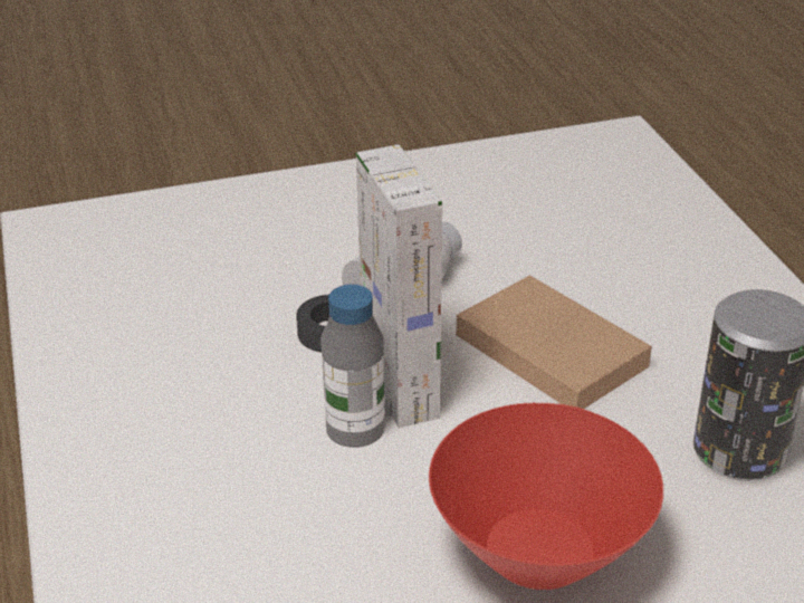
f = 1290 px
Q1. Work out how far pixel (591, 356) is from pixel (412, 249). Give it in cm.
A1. 19.6

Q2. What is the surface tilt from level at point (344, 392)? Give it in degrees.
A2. 90

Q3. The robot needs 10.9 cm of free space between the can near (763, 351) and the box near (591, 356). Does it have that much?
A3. no

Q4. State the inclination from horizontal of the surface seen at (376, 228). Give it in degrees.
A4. 90

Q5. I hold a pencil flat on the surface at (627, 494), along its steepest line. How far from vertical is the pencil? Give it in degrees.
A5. 32

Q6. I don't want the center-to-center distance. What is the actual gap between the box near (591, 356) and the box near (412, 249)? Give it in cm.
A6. 5.0

